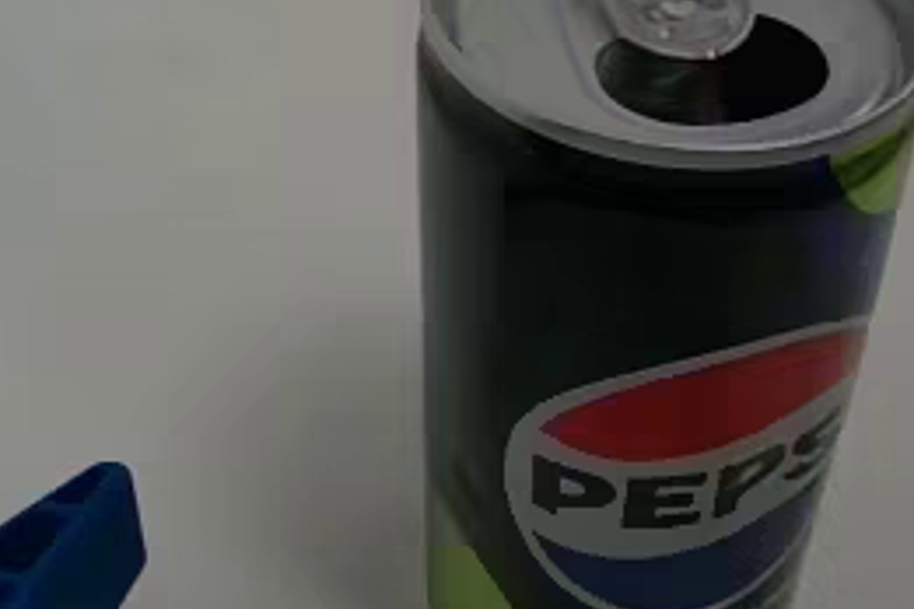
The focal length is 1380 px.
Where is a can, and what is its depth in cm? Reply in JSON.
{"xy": [677, 309], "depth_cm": 13.0}
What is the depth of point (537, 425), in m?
0.143
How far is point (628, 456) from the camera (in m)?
0.143
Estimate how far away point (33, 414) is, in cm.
21.4
